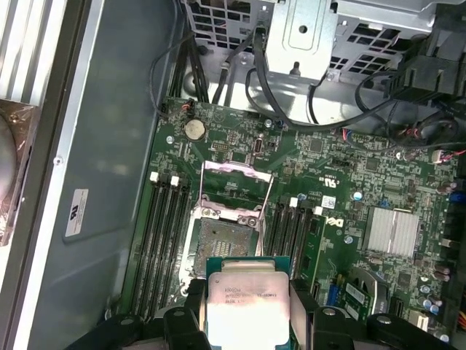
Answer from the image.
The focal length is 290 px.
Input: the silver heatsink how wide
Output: The silver heatsink: about 46 mm.
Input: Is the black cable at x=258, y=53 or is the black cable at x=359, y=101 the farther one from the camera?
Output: The black cable at x=359, y=101, I'd say.
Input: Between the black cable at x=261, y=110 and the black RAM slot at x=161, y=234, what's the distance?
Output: ~158 mm
